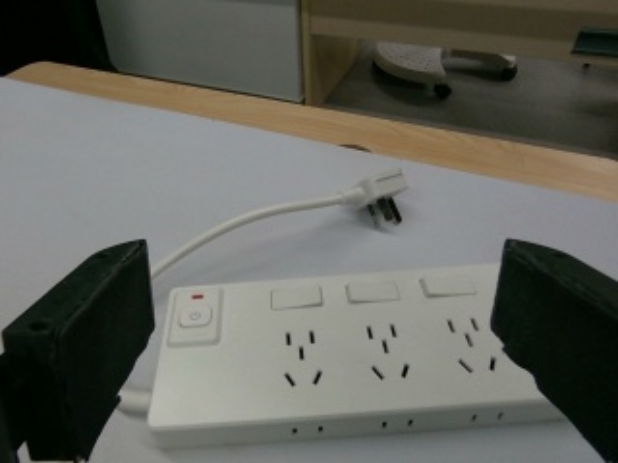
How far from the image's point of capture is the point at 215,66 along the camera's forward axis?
165.6cm

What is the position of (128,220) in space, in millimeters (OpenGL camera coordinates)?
(-146, 9, -331)

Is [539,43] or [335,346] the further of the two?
[539,43]

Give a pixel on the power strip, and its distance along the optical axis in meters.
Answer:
(340, 352), 0.219 meters

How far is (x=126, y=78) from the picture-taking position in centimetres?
58.0

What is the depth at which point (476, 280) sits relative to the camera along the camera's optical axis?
252mm

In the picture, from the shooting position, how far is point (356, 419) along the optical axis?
199 mm

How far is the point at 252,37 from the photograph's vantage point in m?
1.526

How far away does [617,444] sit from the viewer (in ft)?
0.233

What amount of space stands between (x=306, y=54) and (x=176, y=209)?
1.328m

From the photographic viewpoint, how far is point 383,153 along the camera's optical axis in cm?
42.9

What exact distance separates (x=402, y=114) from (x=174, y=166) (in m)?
1.477

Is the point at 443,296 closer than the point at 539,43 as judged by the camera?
Yes

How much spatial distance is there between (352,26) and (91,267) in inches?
58.89

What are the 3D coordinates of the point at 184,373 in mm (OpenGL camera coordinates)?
(-64, -73, -211)

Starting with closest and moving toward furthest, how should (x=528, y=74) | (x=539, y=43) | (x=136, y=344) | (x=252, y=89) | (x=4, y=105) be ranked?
(x=136, y=344), (x=4, y=105), (x=539, y=43), (x=252, y=89), (x=528, y=74)

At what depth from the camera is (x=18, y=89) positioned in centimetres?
51.7

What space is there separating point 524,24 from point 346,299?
51.52 inches
